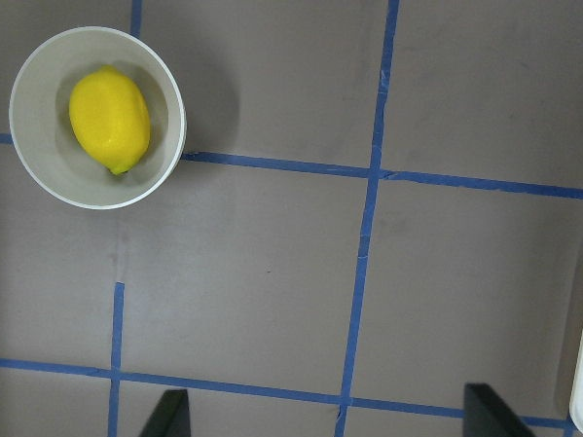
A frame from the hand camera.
For the TCP to reach the lemon @ (110, 120), what translation is needed in the TCP frame? A rough figure will do. Write numbers in words.
Seven inches left, five inches up, ten inches forward
In the direction the gripper is pointing, how far off is the bowl @ (45, 157)? A rough figure will do. Write numbers in words.
Ten inches
What lateral and vertical jog brings the TCP onto the line toward the bowl @ (45, 157)? A rough figure will do. Write numbers in words.
Nine inches left, four inches up
